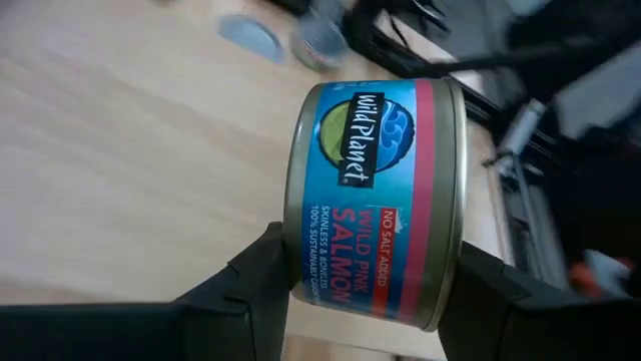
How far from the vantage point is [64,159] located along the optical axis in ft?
0.974

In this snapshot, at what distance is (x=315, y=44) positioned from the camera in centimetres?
50.8

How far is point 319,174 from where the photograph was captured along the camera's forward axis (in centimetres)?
8.2

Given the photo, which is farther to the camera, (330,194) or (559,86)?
(559,86)

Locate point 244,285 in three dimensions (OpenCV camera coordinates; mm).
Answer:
(-16, 20, 65)

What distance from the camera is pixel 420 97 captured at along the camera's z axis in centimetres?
8.5

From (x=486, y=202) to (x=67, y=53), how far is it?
25.50 inches

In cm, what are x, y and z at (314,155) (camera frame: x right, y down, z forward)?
(-0.2, -0.7, 8.4)

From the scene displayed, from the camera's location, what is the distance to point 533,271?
1.878ft

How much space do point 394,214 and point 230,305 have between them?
0.041 metres

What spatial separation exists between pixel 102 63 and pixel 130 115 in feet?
0.241

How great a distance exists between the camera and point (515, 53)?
0.542 m

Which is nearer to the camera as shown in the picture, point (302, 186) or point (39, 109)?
point (302, 186)

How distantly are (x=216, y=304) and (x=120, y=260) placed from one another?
28.1 centimetres

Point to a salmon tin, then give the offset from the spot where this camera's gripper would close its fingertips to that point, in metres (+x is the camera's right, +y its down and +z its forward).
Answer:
[376, 201], offset (0.002, -0.015, -0.033)

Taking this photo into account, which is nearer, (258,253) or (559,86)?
(258,253)

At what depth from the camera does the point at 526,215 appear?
64.1cm

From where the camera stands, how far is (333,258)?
82 mm
